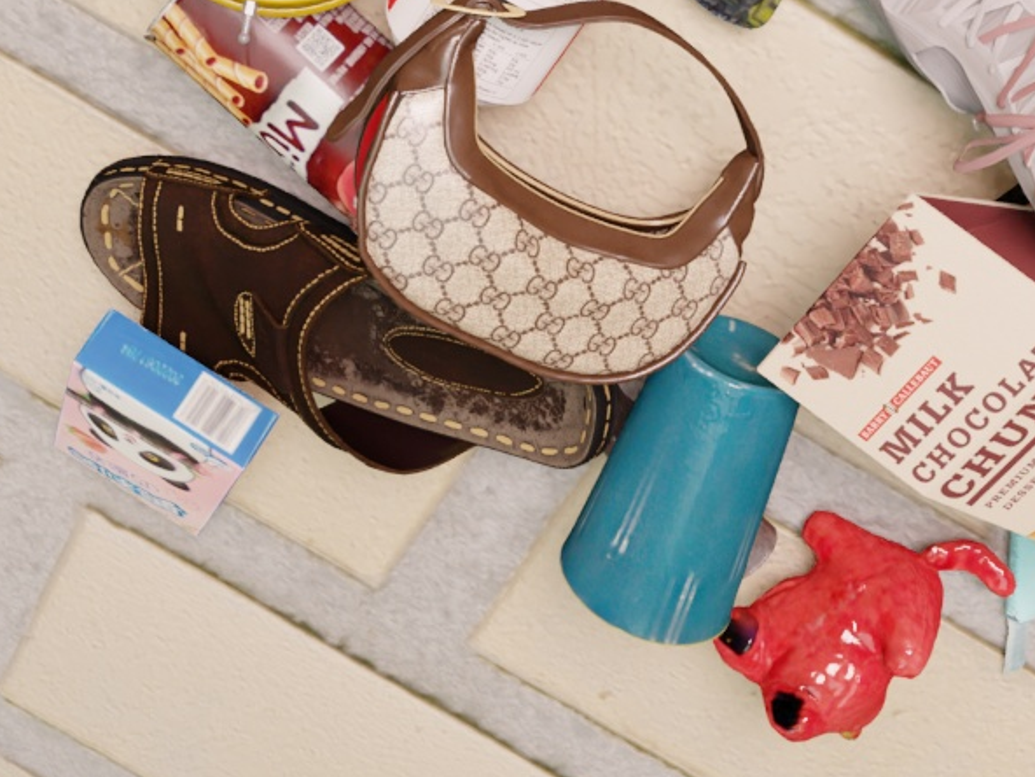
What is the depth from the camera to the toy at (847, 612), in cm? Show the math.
Edge pixels: (777, 733), (982, 543)
Actual size across the view ≈ 12.9 cm
Size in the image = sqrt((982 - 777)^2 + (733 - 543)^2) = 280 px
Focal length ≈ 1600 px
Distance = focal length * actual size / size in the image = 1600 * 12.9 / 280 = 73.7 cm
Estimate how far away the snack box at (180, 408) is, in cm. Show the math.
Edge pixels: (73, 363), (242, 473)
Actual size across the view ≈ 9.4 cm
Size in the image = sqrt((242 - 73)^2 + (473 - 363)^2) = 202 px
Distance = focal length * actual size / size in the image = 1600 * 9.4 / 202 = 74.5 cm
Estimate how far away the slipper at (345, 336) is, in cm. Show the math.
Edge pixels: (88, 184), (572, 469)
Actual size across the view ≈ 24.5 cm
Size in the image = sqrt((572 - 88)^2 + (469 - 184)^2) = 562 px
Distance = focal length * actual size / size in the image = 1600 * 24.5 / 562 = 69.8 cm
